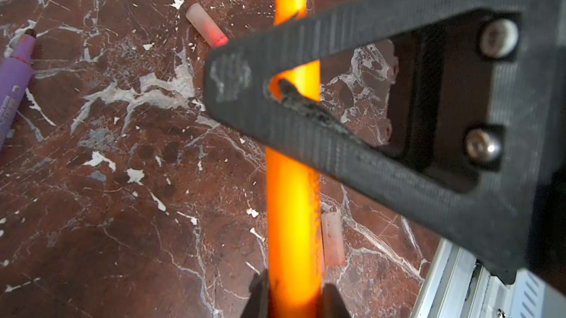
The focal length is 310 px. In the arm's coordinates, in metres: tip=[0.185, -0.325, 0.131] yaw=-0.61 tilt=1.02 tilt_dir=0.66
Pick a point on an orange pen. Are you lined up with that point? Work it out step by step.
Orange pen: pixel (293, 215)
Where the gripper would land if lowered vertically: (294, 304)
Gap right in the picture ~ -0.011 m
Gap up in the picture ~ 0.019 m
Picture right, in the arm's axes = (cos(yaw), sin(yaw)) = (cos(-0.61), sin(-0.61)) = (0.820, -0.573)
Picture up, in the arm's axes = (-sin(yaw), cos(yaw)) = (0.573, 0.820)
Move = gap right * picture right + gap up * picture up = -0.011 * (0.820, -0.573) + 0.019 * (0.573, 0.820) = (0.002, 0.022) m
Goal = tip + move = (0.185, -0.325) + (0.002, 0.022) = (0.187, -0.303) m
Distance to move = sqrt(0.002**2 + 0.022**2) = 0.022 m
Lined up (within 0.02 m)? 0.022 >= 0.02, so no
